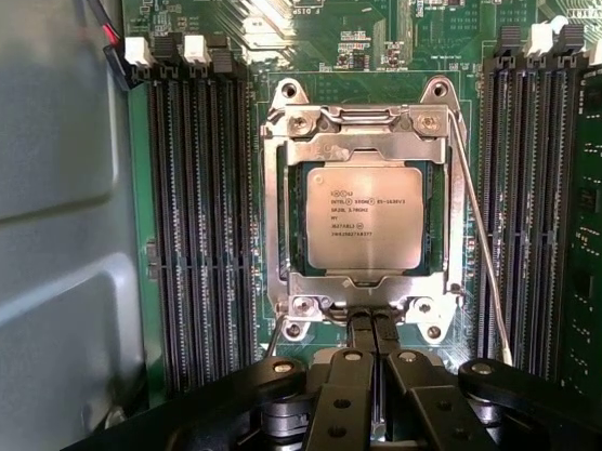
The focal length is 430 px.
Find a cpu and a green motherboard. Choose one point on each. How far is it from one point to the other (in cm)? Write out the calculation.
Cpu: at (365, 215), depth ≈ 15.7 cm
Green motherboard: at (316, 20), depth ≈ 15.6 cm
Gap in the image plane ≈ 7.4 cm
Depth gap = 15.7 - 15.6 = 0.1 cm
Total distance = √(gap in the image plane² + depth gap²) = √(7.4² + 0.1²) = 7.4 cm
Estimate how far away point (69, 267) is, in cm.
13.4
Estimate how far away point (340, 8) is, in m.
0.16
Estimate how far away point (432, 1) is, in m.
0.15
